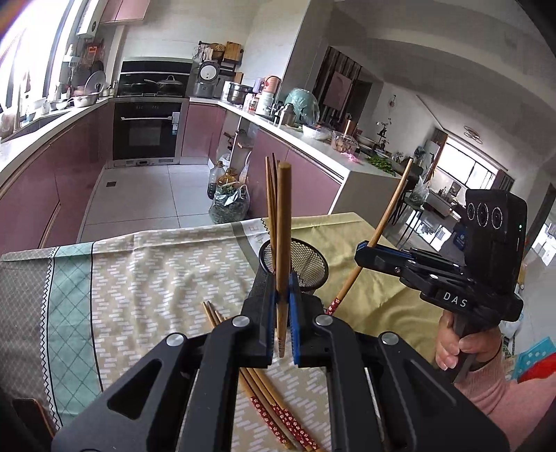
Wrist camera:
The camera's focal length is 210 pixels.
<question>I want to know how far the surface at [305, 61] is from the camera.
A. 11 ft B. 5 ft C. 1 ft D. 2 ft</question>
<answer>B</answer>
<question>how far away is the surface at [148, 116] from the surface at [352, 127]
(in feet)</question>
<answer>6 ft</answer>
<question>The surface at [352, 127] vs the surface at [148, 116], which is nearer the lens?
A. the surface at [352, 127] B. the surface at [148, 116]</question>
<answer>A</answer>
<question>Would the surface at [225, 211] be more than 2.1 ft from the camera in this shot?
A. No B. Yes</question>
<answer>B</answer>
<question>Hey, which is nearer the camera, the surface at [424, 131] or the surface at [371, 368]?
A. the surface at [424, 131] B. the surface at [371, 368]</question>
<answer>B</answer>
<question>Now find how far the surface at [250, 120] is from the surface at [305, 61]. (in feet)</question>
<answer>3 ft</answer>
